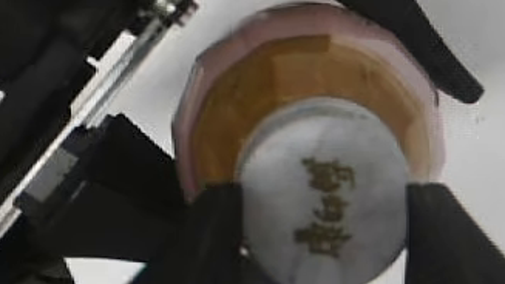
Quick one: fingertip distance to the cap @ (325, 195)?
approx. 0.9 centimeters
